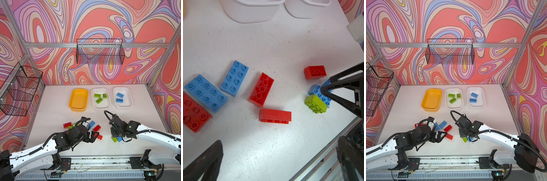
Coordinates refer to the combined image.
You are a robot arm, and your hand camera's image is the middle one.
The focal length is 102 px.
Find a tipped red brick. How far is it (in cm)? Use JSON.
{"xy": [275, 115], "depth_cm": 20.3}
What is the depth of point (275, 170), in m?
0.209
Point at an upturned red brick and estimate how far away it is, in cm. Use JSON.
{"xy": [261, 89], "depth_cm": 21.9}
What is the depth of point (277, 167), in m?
0.210
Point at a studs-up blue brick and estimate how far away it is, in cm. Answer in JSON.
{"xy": [235, 77], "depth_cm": 20.3}
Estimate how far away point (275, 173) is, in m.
0.207
